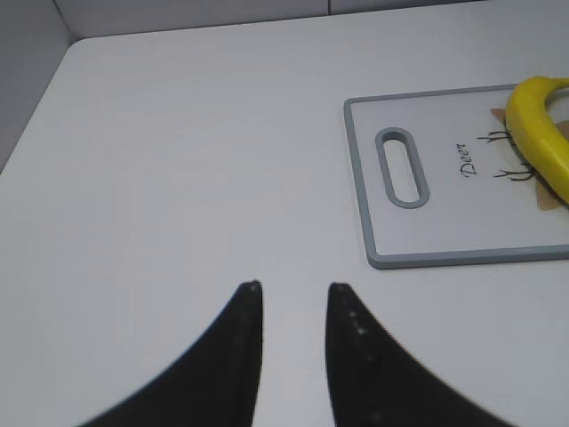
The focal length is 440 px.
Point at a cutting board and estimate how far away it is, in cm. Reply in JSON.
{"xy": [478, 208], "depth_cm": 40.1}
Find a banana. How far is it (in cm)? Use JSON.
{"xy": [538, 138], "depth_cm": 40.5}
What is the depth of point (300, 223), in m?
0.411
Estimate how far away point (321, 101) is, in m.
0.522
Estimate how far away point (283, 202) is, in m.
0.430
